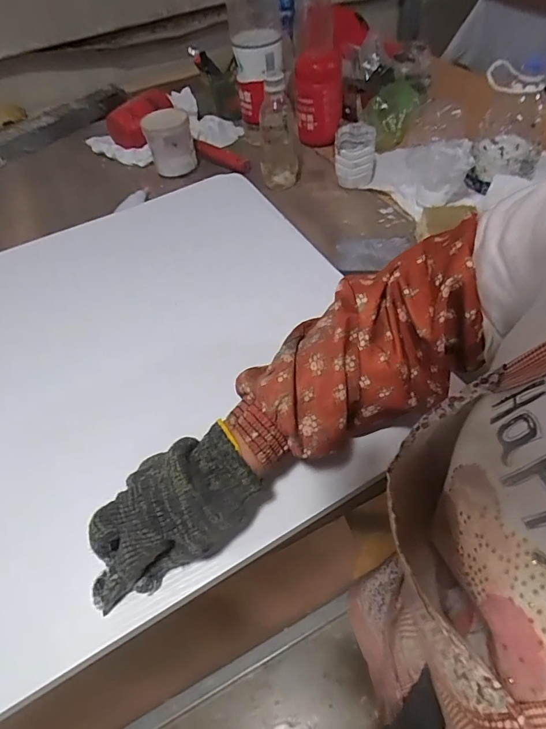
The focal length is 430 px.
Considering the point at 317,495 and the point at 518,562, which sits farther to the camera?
the point at 317,495

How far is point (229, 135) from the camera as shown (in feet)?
2.86

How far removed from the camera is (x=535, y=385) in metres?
0.22

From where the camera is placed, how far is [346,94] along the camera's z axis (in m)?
0.78

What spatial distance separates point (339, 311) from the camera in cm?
32.5

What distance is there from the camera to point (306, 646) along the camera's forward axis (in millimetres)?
1017

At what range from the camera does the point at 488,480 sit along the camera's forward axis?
0.22 m

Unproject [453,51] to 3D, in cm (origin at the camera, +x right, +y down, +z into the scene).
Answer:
(54.5, -94.5, 130.1)

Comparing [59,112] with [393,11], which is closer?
[59,112]

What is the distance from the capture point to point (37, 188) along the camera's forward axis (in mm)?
868

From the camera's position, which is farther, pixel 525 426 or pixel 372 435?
pixel 372 435

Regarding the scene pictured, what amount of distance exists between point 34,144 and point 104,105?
0.18m

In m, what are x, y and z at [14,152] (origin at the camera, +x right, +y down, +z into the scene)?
(-0.548, -0.449, 0.912)

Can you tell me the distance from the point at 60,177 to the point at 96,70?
0.39 meters

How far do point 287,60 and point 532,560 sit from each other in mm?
913

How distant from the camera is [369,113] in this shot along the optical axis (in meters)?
0.76

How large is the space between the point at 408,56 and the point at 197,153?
468 mm

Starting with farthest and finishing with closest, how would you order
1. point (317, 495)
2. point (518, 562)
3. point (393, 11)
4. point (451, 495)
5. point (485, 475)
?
1. point (393, 11)
2. point (317, 495)
3. point (451, 495)
4. point (485, 475)
5. point (518, 562)

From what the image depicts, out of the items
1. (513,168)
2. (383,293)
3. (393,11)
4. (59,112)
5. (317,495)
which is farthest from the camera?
(393,11)

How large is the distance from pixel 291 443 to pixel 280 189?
550 millimetres

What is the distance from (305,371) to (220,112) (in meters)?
0.78

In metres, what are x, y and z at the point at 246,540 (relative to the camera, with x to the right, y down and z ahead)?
(-0.021, 0.138, 0.339)

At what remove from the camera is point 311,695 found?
977mm
